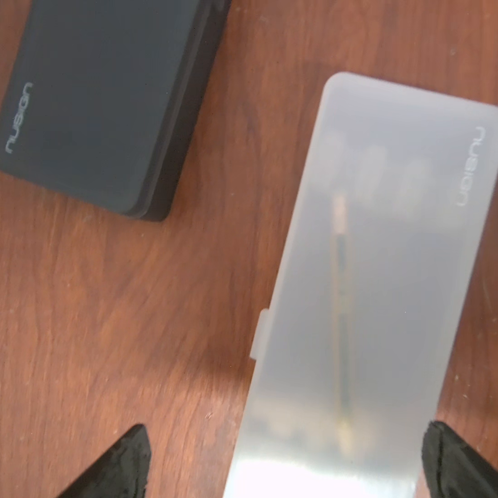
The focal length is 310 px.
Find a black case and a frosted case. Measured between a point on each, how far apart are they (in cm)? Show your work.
Black case: at (95, 103), depth ~ 12.6 cm
Frosted case: at (379, 283), depth ~ 11.9 cm
Offset across the image ~ 13.4 cm
Depth offset = 12.6 - 11.9 = 0.7 cm
Distance = sqrt(offset across the image**2 + depth offset**2) = sqrt(13.4**2 + 0.7**2) = 13.4 cm
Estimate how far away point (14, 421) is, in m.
0.153
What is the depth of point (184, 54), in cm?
12.6
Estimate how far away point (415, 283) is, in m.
0.118
